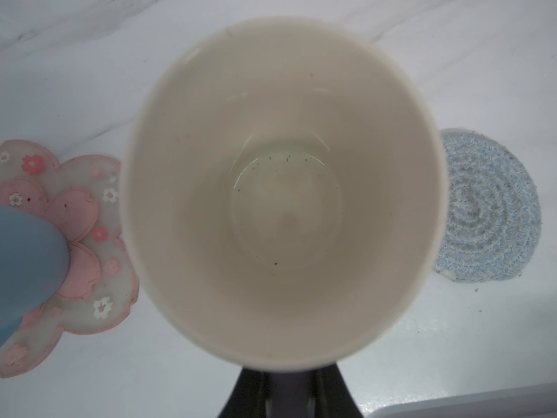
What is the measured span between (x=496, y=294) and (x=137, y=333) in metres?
0.26

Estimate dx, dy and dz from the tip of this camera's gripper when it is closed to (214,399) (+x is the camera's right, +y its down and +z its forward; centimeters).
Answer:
(-4.8, 7.3, 6.9)

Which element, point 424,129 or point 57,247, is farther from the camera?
point 57,247

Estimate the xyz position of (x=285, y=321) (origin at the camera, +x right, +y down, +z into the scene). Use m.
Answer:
(0.002, 0.034, 0.076)

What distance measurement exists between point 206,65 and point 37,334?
0.710 ft

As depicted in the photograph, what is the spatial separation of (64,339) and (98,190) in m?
0.10

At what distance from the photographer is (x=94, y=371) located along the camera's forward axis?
0.559 feet

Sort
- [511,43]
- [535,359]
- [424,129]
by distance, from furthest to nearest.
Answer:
1. [511,43]
2. [535,359]
3. [424,129]

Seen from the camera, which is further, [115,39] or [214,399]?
[115,39]

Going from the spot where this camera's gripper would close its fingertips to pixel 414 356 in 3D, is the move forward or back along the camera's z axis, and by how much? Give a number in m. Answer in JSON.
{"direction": "forward", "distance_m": 0.066}

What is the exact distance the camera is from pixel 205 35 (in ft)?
0.63

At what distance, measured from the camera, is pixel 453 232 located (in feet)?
0.54

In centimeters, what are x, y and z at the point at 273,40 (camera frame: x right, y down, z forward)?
(-0.1, -4.5, 6.6)

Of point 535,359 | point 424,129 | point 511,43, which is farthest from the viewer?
point 511,43

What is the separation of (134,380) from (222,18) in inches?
10.43

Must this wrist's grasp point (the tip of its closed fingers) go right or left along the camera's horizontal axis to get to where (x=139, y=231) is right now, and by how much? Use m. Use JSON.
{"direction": "left", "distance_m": 0.042}

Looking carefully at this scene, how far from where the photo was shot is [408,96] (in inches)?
2.39

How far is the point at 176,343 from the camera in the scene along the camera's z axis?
0.557 ft

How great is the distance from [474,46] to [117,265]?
1.062 ft

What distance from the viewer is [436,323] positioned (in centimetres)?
16.4

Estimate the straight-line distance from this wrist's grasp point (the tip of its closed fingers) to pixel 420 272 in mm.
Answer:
60

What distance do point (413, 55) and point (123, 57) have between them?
0.776 feet

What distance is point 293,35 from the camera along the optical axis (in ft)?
0.21

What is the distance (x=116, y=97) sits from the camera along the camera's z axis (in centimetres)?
19.0

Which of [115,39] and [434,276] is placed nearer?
[434,276]

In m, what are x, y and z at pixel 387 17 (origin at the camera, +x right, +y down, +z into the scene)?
(0.093, -0.151, 0.189)

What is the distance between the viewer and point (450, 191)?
0.551 ft
